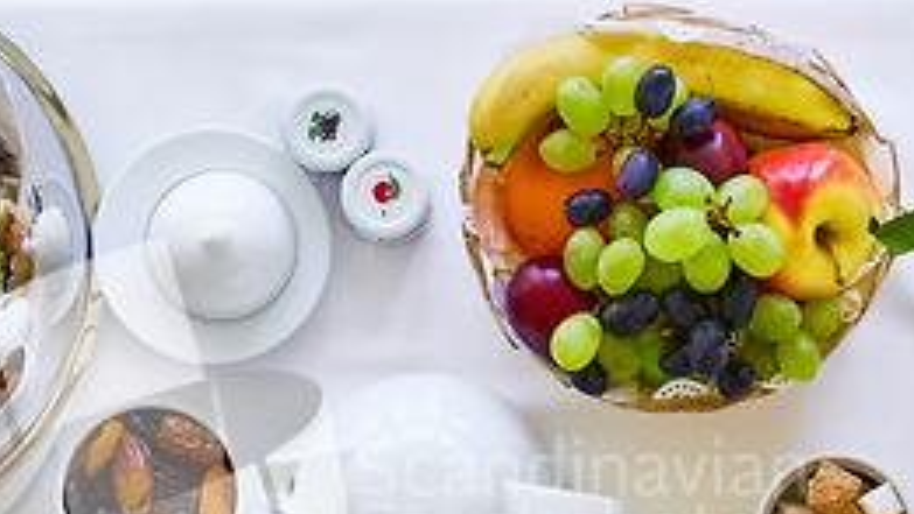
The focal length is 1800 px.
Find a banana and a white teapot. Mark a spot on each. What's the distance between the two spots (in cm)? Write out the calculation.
Banana: at (691, 61), depth ≈ 83.1 cm
White teapot: at (428, 508), depth ≈ 81.7 cm
Gap in the image plane ≈ 24.0 cm
Depth gap = 83.1 - 81.7 = 1.4 cm
Total distance = √(gap in the image plane² + depth gap²) = √(24.0² + 1.4²) = 24.0 cm
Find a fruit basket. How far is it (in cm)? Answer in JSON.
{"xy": [681, 152], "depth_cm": 81.1}
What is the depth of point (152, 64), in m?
0.96
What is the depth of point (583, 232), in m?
0.81
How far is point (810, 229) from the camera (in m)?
0.81
